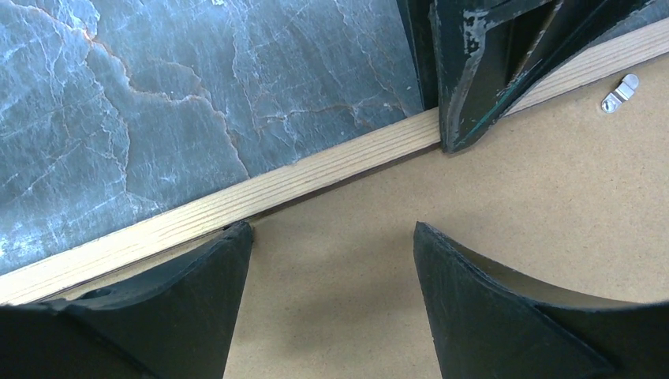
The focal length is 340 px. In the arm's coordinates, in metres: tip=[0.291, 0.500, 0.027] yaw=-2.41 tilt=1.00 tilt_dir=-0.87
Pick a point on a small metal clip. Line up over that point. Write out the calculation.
Small metal clip: pixel (618, 96)
Spot straight below the gripper: (329, 230)
Error right in the image ~ 0.139 m
Error up in the image ~ 0.063 m
Image right, in the arm's axes = (cos(yaw), sin(yaw)) = (cos(-2.41), sin(-2.41)) = (-0.744, -0.668)
Image up, in the arm's axes = (-sin(yaw), cos(yaw)) = (0.668, -0.744)
Move = error right * image right + error up * image up = 0.139 * (-0.744, -0.668) + 0.063 * (0.668, -0.744) = (-0.061, -0.140) m
Goal = tip + move = (0.291, 0.500) + (-0.061, -0.140) = (0.230, 0.360) m
Distance to move = sqrt((-0.061)**2 + (-0.140)**2) = 0.153 m
Lined up before the move (within 0.02 m)? 0.153 >= 0.02, so no
